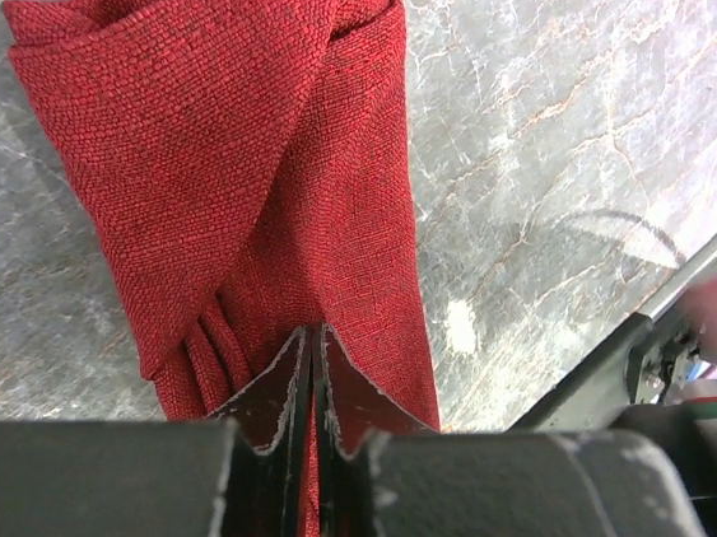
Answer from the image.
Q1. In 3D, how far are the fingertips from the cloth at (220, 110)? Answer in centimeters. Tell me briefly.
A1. roughly 7.3 centimetres

